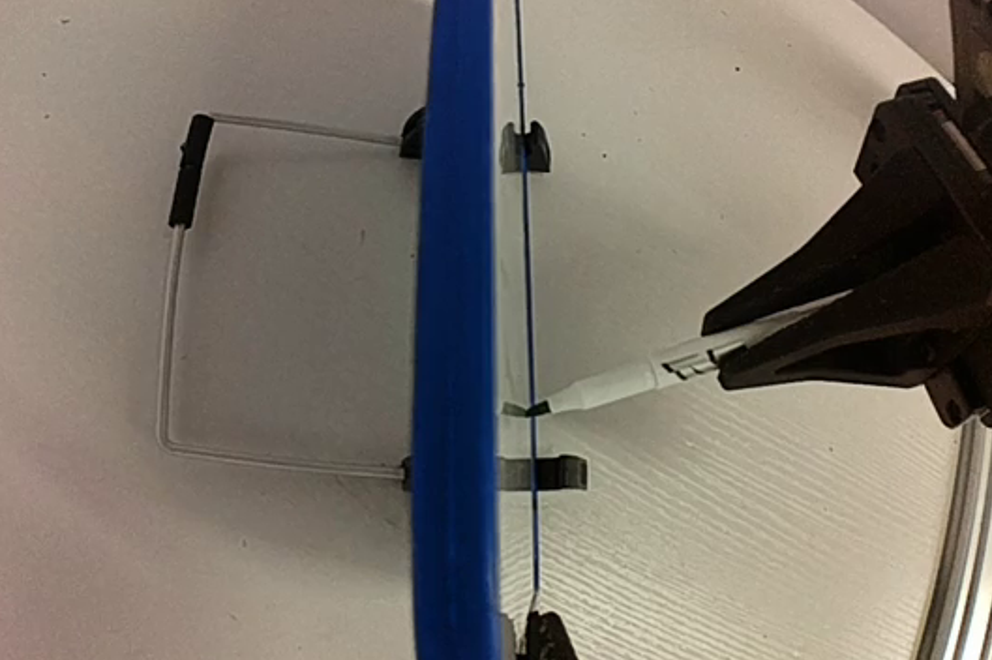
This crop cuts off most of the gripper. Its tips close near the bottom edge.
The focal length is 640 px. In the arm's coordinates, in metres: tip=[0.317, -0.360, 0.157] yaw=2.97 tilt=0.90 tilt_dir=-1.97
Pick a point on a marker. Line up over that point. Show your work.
Marker: at (687, 360)
Where the gripper would land: (407, 602)
Offset right in the picture ≈ 0.057 m
Offset up in the picture ≈ 0.065 m
Picture right, in the arm's axes = (cos(yaw), sin(yaw)) = (cos(2.97), sin(2.97)) = (-0.985, 0.171)
Picture up, in the arm's axes = (-sin(yaw), cos(yaw)) = (-0.171, -0.985)
Move = offset right · picture right + offset up · picture up = 0.057 · (-0.985, 0.171) + 0.065 · (-0.171, -0.985) = (-0.067, -0.054) m
Target = tip + move = (0.317, -0.360) + (-0.067, -0.054) = (0.250, -0.414) m
Length of the move = √((-0.067)² + (-0.054)²) = 0.086 m
Lined up already (within 0.02 m)? 0.086 ≥ 0.02, so no
